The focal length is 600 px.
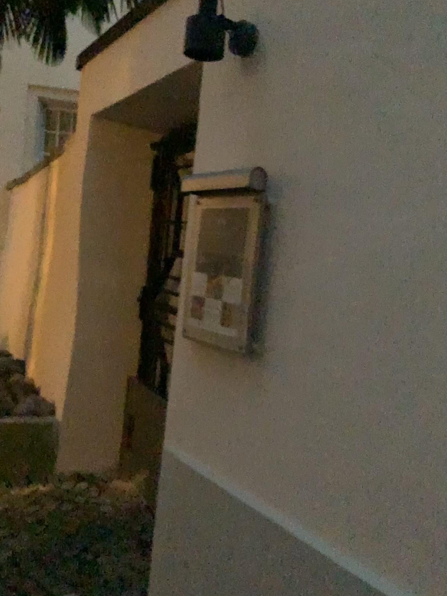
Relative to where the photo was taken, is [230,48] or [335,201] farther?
[230,48]

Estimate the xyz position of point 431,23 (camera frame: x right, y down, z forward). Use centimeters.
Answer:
(51, -68, 147)

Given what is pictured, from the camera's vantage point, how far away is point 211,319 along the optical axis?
2.03m

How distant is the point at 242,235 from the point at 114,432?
2.11m

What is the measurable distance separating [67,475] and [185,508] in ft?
5.41

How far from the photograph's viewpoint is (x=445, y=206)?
1402 millimetres

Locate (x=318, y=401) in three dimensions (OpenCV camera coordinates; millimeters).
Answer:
(259, 283, 1675)

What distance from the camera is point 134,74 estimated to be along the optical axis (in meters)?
2.88

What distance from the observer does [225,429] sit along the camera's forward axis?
201 centimetres

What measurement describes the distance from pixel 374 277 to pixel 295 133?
544mm

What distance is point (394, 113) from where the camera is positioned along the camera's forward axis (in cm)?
153

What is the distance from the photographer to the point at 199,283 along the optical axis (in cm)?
211

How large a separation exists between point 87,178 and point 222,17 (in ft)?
5.72

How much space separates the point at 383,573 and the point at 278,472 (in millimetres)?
413

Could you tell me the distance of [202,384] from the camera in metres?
2.14

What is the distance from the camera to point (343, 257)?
5.36ft

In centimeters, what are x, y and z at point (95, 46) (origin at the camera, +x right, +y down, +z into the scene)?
(-76, -150, 352)

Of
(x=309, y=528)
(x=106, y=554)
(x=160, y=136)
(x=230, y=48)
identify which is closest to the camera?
(x=309, y=528)

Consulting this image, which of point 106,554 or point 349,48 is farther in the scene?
point 106,554

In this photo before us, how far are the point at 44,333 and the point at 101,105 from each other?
5.68 feet

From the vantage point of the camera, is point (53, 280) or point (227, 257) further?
point (53, 280)

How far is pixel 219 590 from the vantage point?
77.7 inches

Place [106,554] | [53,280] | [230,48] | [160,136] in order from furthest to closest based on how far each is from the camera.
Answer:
[53,280]
[160,136]
[106,554]
[230,48]
